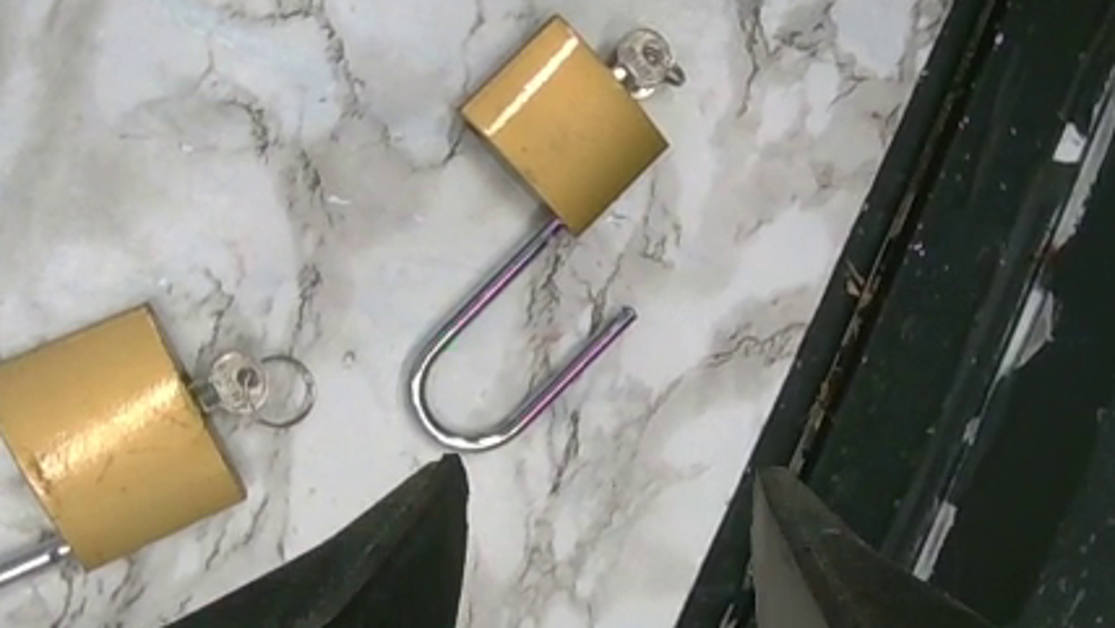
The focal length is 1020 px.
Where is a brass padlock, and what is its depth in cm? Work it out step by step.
Location: (100, 415)
Edges: (1, 363), (106, 564)
Size in the image = √((106 − 1)² + (564 − 363)²) = 227 px
Real size ≈ 6.6 cm
Distance from the camera = focal length × real size / size in the image = 1020 × 6.6 / 227 = 29.7 cm
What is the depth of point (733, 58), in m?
0.364
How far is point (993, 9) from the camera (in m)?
0.401
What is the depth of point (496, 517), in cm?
35.7
